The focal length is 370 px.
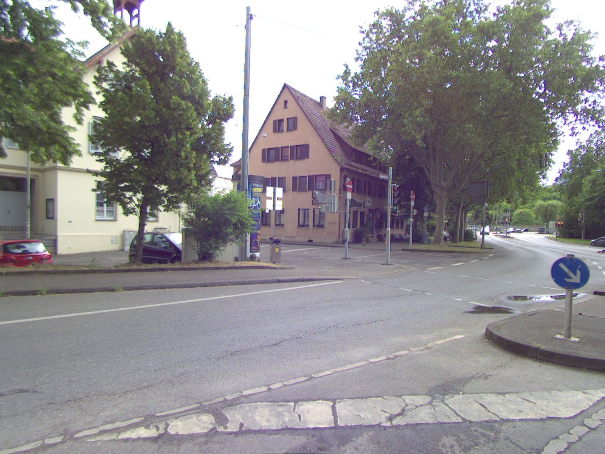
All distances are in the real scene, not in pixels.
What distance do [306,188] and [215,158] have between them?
22774mm

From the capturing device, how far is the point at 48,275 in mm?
8676

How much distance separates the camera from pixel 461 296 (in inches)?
334

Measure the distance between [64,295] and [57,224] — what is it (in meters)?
15.7

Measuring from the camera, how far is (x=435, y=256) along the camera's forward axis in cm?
2032

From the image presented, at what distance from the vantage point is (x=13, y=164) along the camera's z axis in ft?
67.7

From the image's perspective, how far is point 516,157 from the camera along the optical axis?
3221 centimetres

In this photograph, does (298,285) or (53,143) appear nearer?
(298,285)

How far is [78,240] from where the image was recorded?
21033mm

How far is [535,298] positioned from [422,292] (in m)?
2.53

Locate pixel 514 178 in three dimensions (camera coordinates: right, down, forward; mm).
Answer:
(25106, -5492, 44340)

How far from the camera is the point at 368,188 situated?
126ft

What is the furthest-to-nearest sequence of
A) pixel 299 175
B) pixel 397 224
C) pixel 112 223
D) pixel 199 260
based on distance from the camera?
pixel 397 224
pixel 299 175
pixel 112 223
pixel 199 260

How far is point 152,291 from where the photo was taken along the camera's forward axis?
25.9 feet

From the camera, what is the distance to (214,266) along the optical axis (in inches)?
441

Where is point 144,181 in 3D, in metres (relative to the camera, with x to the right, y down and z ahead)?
(-4.25, -1.18, 9.97)

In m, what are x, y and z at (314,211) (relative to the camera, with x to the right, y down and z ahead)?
(1.26, -1.55, 38.90)

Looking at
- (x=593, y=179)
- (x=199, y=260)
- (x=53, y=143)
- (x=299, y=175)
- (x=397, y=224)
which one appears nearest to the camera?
(x=199, y=260)

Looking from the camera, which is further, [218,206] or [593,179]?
[593,179]

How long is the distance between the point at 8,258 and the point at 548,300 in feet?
50.4

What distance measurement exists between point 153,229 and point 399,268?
17.2 metres

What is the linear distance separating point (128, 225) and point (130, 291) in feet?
56.2

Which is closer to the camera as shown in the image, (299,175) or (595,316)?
(595,316)
